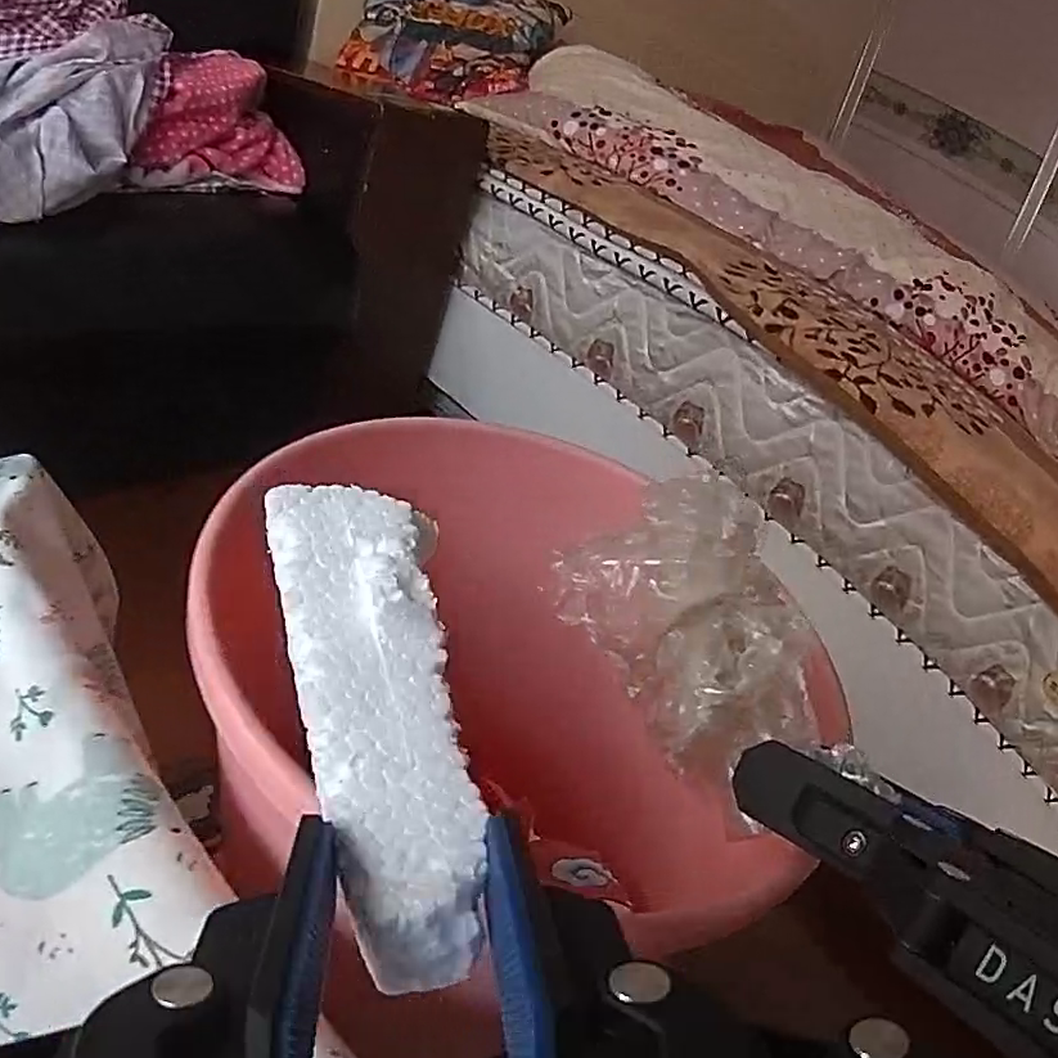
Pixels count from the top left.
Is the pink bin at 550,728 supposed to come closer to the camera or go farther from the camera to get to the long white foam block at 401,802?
closer
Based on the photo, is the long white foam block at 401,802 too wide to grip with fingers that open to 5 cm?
nope
